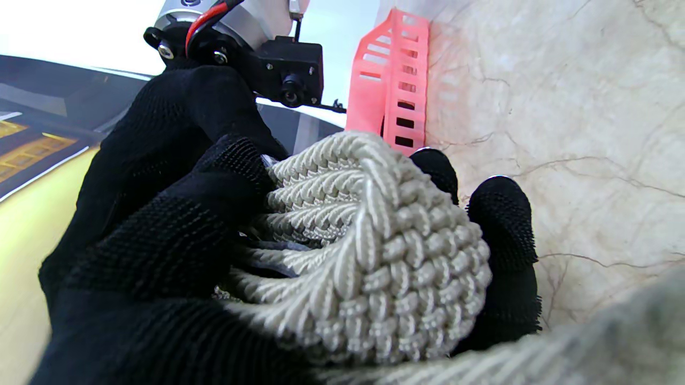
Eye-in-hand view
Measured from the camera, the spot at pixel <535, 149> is 19.2 cm away.
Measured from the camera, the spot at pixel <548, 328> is 16.4 cm away.
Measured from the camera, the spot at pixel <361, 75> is 47.3 cm away.
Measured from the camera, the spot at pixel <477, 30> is 27.9 cm away.
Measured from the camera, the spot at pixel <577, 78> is 16.9 cm away.
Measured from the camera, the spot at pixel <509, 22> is 23.5 cm away.
